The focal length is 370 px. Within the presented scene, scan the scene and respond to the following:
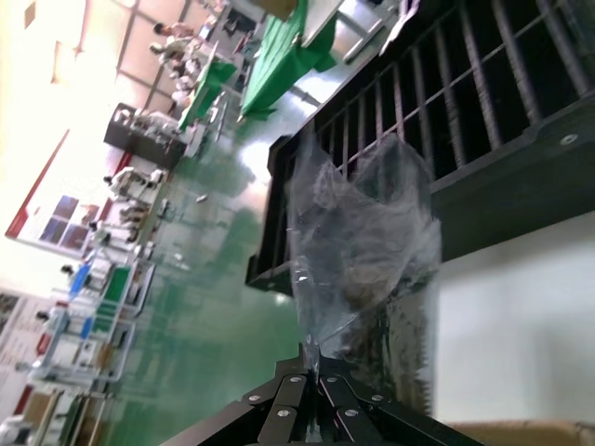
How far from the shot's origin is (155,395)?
158.87 inches

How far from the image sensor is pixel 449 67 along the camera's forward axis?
0.469 m

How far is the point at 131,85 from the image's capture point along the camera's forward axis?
787.5 cm

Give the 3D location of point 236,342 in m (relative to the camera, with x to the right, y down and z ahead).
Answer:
(-0.459, 0.952, 2.861)

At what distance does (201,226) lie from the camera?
201.91 inches

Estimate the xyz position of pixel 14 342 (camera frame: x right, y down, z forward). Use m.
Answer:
(-4.696, 2.028, 6.035)

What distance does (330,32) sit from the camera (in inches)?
70.15

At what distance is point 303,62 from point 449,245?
57.78 inches

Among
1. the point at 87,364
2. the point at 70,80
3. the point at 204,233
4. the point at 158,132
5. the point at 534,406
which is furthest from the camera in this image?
the point at 70,80

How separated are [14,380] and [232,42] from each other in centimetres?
657.0

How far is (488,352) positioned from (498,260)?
11.2 cm

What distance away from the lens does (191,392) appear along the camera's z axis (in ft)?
10.545

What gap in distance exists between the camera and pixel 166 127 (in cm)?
654.0

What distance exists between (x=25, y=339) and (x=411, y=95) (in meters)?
7.653

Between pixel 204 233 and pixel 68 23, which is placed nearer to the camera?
pixel 204 233

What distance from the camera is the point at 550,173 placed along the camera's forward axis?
34.3 centimetres

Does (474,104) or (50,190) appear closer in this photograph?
(474,104)

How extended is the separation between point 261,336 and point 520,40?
243.6 cm

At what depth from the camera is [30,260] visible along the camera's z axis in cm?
648.2

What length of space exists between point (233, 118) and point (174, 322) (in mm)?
3328

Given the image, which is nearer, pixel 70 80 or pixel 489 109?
pixel 489 109

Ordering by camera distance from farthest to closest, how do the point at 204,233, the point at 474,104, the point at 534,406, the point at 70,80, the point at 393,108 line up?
the point at 70,80, the point at 204,233, the point at 393,108, the point at 474,104, the point at 534,406

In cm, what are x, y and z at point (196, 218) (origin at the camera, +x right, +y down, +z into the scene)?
(-148.2, -3.7, 549.6)
